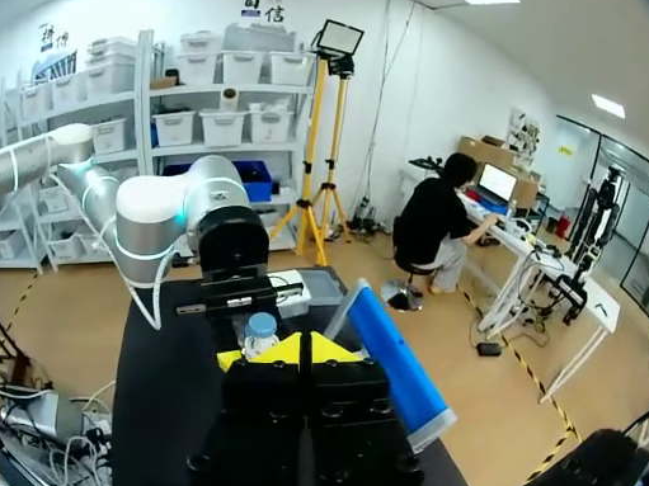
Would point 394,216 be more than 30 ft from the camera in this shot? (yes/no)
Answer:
no
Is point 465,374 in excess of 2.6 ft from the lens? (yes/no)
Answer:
yes
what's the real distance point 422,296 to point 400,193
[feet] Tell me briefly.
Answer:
Roughly 4.6 ft in a straight line.
